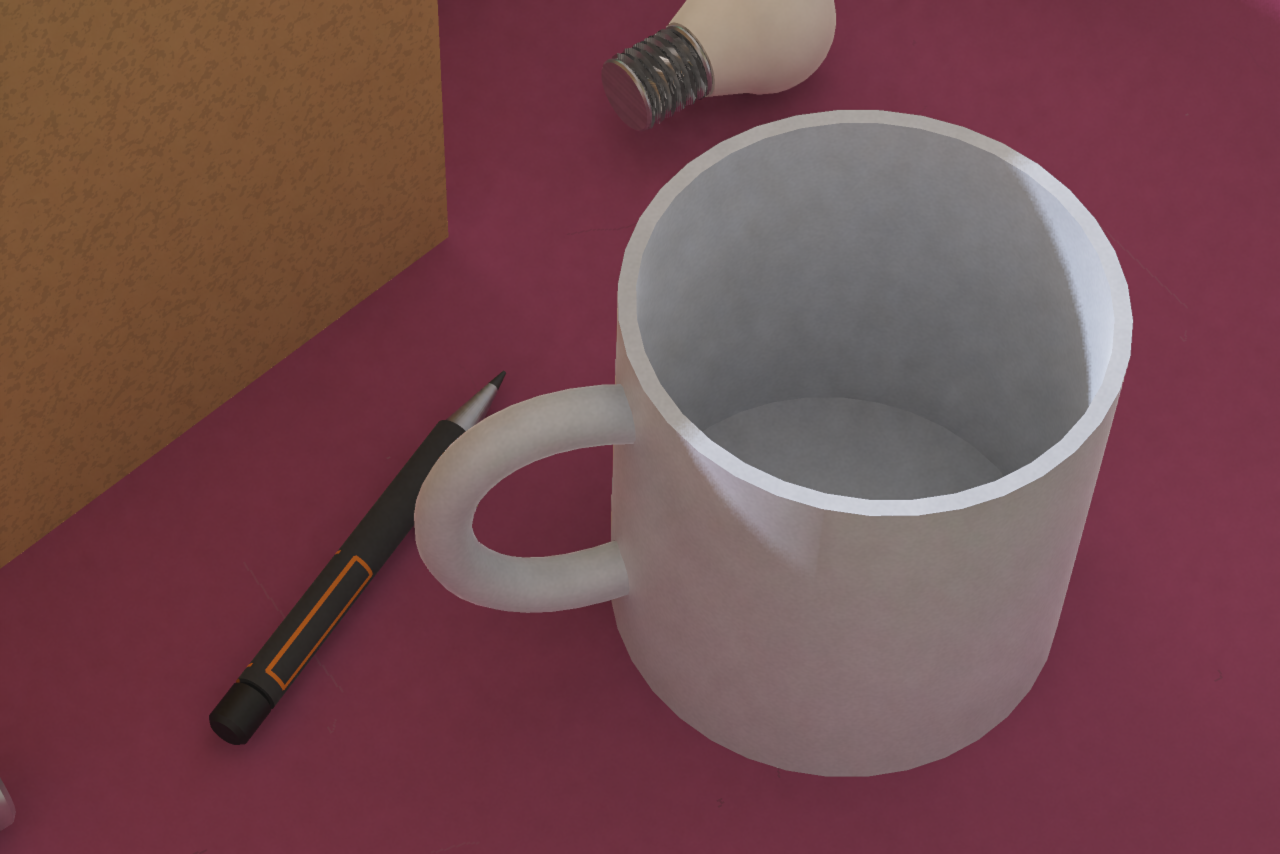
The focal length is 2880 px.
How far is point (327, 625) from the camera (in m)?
0.53
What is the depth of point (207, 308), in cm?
53.7
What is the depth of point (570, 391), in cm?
47.4
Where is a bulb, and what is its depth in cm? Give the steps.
Position in the image: (718, 55)
Endpoints: (602, 83), (835, 17)
Size in pixels = sqrt((835 - 602)**2 + (83 - 17)**2) = 242 px
True size ~ 5.0 cm
Distance = focal length * true size / size in pixels = 2880 * 5.0 / 242 = 59.5 cm
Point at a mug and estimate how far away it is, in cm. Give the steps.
Position in the image: (840, 378)
Endpoints: (662, 699), (982, 135)
Size in pixels = sqrt((982 - 662)**2 + (699 - 135)**2) = 648 px
True size ~ 11.7 cm
Distance = focal length * true size / size in pixels = 2880 * 11.7 / 648 = 52.0 cm
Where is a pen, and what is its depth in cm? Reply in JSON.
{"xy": [339, 582], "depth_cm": 52.8}
